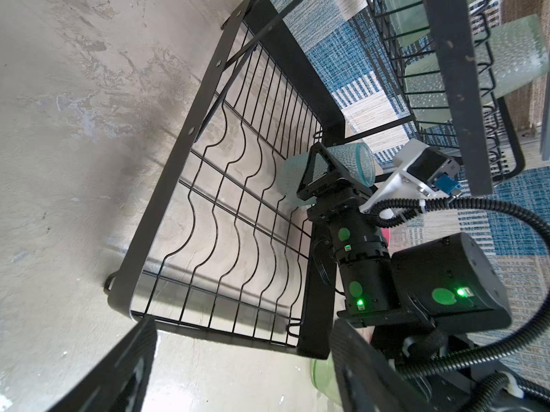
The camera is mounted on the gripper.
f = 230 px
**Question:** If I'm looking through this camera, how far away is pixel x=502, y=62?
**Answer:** Approx. 246 millimeters.

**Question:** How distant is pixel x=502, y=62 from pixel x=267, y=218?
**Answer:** Approx. 280 millimeters.

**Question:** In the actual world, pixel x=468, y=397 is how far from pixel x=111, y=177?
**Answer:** Approx. 373 millimeters.

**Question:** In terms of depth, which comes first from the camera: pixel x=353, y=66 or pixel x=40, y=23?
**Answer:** Pixel x=40, y=23.

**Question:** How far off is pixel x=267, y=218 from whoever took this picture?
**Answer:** Approx. 337 millimeters.

